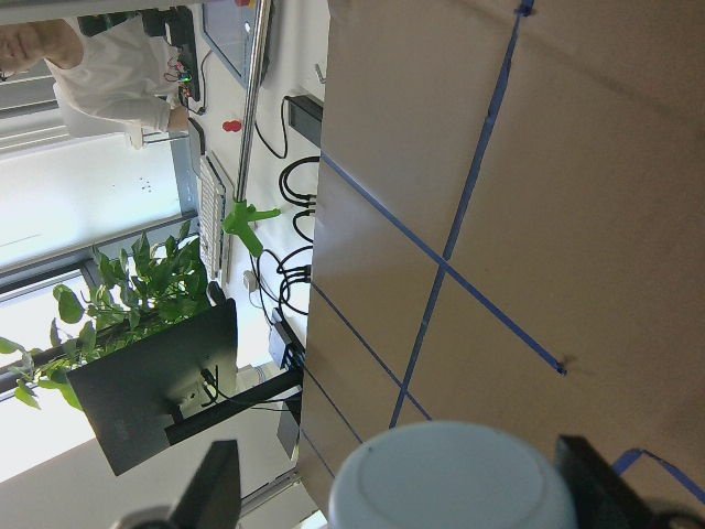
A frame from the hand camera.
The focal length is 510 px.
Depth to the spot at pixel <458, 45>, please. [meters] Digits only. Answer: 0.428
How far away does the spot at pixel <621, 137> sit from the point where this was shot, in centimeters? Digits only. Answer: 34.4
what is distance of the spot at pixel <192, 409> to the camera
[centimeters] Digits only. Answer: 116.0
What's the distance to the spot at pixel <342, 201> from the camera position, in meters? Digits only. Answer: 0.670
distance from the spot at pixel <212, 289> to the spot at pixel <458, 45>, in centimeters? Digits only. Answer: 129.3
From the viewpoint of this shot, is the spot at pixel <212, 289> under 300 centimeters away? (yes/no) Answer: yes
